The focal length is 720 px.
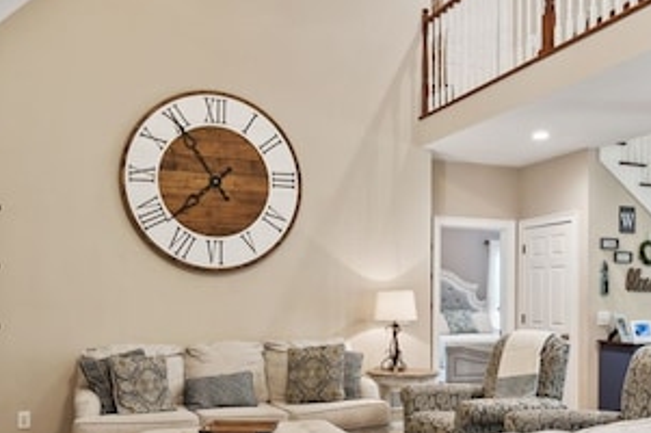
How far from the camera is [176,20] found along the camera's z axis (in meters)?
5.75

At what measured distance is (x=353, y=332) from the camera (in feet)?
19.7

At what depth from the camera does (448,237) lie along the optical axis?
30.3ft

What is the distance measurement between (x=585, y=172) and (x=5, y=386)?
5.04 m

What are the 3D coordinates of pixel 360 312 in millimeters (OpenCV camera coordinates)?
(296, 821, 6041)

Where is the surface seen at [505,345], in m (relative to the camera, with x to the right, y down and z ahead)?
(1.21, 0.87, 4.78)

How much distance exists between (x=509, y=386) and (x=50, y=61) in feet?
12.8

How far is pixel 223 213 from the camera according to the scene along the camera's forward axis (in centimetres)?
567

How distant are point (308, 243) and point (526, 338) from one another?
2.01 m

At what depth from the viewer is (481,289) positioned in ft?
29.9

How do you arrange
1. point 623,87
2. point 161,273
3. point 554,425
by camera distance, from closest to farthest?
point 554,425
point 623,87
point 161,273

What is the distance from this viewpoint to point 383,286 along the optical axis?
20.2 feet

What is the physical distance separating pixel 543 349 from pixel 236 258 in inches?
95.3

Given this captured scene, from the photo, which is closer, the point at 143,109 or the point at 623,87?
the point at 623,87

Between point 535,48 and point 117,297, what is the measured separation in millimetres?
3525

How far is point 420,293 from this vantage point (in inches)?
248

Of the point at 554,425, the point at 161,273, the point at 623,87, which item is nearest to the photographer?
the point at 554,425

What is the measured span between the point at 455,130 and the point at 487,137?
1.00 ft

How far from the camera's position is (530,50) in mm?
5440

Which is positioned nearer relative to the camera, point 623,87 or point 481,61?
point 623,87

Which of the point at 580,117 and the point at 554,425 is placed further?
the point at 580,117

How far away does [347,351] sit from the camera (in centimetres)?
553

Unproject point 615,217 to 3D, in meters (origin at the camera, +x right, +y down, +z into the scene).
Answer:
(2.64, 0.02, 6.55)
